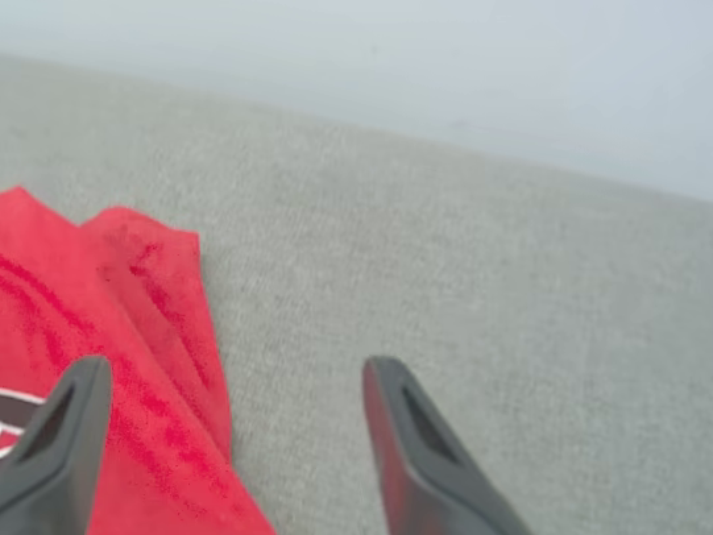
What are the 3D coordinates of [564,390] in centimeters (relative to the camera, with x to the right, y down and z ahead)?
(9.0, 5.5, 29.9)

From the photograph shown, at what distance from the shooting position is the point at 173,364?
9.75 inches

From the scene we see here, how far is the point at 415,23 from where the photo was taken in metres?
0.585

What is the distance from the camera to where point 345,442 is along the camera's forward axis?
0.850ft

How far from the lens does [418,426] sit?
92mm

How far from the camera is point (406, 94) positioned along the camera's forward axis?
62.7cm

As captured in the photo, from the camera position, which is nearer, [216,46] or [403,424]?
[403,424]

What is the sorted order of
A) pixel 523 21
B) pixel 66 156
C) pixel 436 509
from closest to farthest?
1. pixel 436 509
2. pixel 66 156
3. pixel 523 21

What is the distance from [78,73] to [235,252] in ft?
0.781

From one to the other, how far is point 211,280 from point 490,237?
0.155 m

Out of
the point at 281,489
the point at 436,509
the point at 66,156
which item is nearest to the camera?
the point at 436,509

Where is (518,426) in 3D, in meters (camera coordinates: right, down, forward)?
(0.067, 0.067, 0.280)

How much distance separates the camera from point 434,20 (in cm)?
58.1

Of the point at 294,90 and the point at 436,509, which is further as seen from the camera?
the point at 294,90

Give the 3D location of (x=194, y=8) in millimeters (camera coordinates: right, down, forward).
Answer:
(-152, -242, 610)

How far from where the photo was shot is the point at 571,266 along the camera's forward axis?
364mm

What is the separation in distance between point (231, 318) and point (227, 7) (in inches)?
16.14

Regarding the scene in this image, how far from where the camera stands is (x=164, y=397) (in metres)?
0.220

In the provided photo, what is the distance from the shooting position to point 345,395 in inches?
10.85

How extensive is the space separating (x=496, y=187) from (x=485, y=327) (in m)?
0.125

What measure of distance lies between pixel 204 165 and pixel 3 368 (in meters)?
0.196

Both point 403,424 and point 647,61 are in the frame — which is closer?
point 403,424
